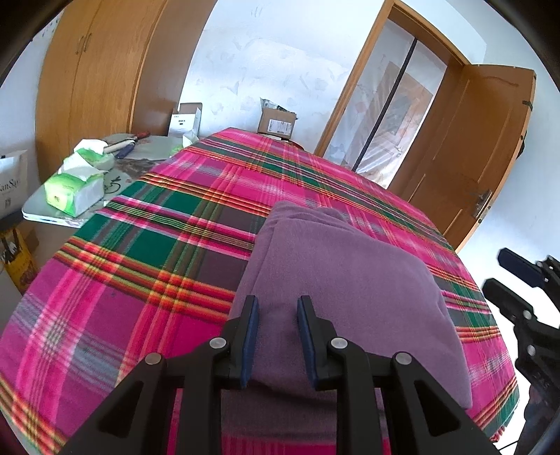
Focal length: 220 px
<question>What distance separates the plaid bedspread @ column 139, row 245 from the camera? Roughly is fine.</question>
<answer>around 0.16 m</answer>
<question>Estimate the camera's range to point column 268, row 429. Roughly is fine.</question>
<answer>around 0.08 m</answer>
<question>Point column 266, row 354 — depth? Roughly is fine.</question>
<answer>around 0.11 m</answer>
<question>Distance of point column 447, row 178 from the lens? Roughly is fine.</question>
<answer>around 1.01 m</answer>
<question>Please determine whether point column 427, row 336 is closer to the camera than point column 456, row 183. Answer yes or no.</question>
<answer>yes</answer>
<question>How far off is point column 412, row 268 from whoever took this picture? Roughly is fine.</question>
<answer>around 0.19 m</answer>
